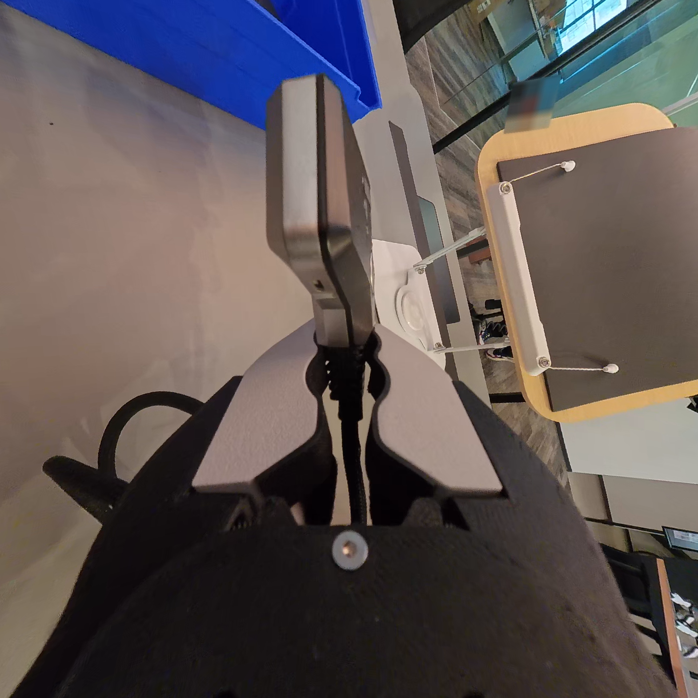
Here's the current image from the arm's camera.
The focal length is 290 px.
### Which is farther from the spot the photo was taken from, pixel (167, 527) or pixel (688, 479)?
Pixel (688, 479)

### Along the viewing direction, how far away is pixel (609, 512)?
4.44 m

### Determine whether pixel (672, 667) or pixel (652, 581) is closer to the camera.
Pixel (672, 667)

### How much greater is the camera distance to pixel (667, 450) than to pixel (596, 309)?
3.06 m

